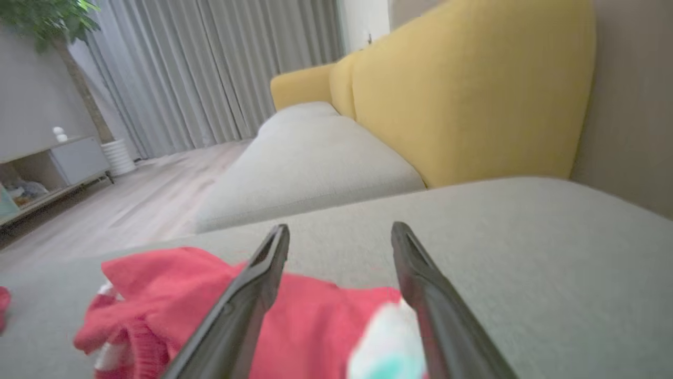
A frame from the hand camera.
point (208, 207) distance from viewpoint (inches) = 23.9
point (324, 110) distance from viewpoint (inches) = 72.7
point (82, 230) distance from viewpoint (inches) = 62.9
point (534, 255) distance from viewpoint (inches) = 9.8
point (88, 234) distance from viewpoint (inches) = 59.8
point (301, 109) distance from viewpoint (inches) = 82.0
